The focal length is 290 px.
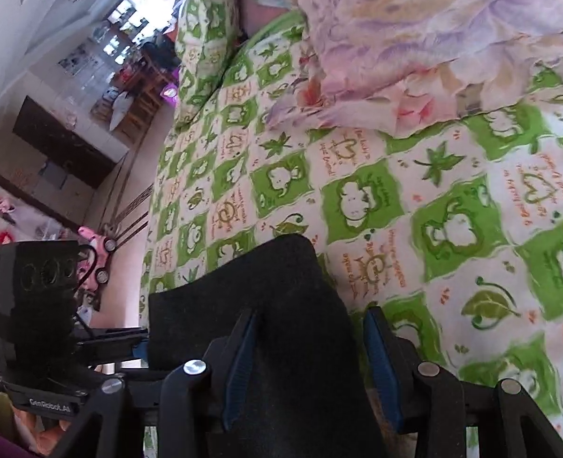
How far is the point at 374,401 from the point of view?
0.362 feet

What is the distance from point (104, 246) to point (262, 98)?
2.606 metres

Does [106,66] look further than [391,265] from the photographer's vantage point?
Yes

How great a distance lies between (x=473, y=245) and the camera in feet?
0.363

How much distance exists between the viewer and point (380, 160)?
0.520ft

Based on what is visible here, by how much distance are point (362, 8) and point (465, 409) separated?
0.224m

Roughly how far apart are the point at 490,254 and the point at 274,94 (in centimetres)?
24.2

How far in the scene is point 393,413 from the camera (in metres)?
0.063

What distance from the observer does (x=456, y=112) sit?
0.134 meters

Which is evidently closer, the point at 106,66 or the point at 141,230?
the point at 141,230

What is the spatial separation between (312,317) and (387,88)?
0.491 ft

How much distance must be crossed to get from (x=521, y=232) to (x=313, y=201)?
0.120 meters

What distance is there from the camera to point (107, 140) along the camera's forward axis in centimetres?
350.3

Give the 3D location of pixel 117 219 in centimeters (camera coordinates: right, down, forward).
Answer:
(-173.7, -11.1, 270.2)

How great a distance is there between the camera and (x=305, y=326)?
0.380 feet

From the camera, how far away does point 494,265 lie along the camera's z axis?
0.332ft

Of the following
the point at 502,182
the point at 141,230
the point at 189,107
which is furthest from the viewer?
the point at 141,230

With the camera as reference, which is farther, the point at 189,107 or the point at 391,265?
the point at 189,107

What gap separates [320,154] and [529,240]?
0.136m

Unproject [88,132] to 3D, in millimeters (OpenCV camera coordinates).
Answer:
(-2844, -1407, 3341)

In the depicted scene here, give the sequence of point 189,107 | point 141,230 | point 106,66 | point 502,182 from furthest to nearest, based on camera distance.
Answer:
point 106,66, point 141,230, point 189,107, point 502,182

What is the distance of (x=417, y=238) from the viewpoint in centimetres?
13.0

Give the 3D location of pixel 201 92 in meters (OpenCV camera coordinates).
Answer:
(-0.107, -0.176, 0.334)
